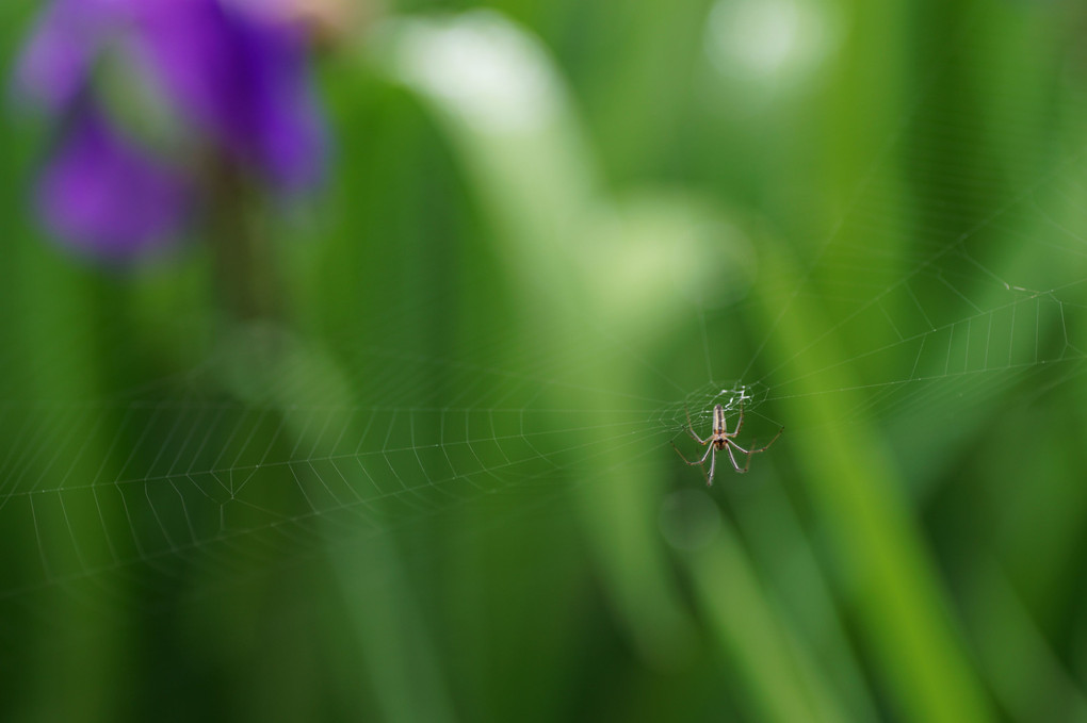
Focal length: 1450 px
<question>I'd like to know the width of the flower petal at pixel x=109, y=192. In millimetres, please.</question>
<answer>32mm.</answer>
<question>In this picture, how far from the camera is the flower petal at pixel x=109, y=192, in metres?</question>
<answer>0.327m.</answer>
